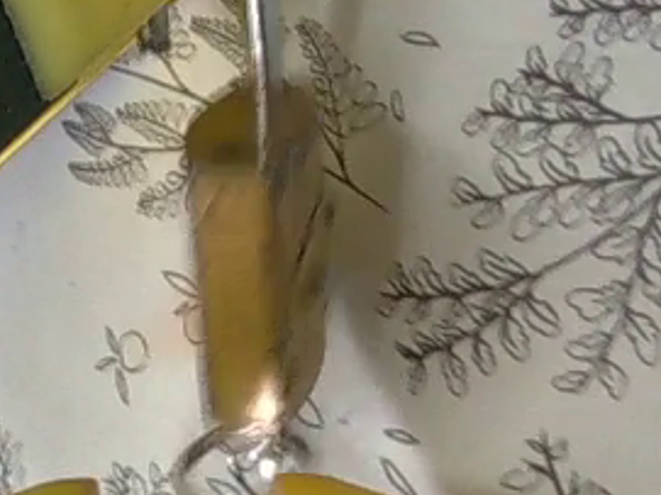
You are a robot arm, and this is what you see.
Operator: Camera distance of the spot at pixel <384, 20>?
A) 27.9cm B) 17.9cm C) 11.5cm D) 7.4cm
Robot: C) 11.5cm
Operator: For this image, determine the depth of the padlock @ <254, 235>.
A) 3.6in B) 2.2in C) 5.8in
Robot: A) 3.6in
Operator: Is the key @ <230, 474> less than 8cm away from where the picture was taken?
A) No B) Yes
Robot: A) No
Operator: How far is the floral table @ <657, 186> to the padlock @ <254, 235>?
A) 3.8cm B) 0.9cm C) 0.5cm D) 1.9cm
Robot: A) 3.8cm
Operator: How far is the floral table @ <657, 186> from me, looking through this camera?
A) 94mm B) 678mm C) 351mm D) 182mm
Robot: A) 94mm
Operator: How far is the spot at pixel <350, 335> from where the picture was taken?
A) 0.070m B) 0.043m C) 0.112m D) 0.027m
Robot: C) 0.112m
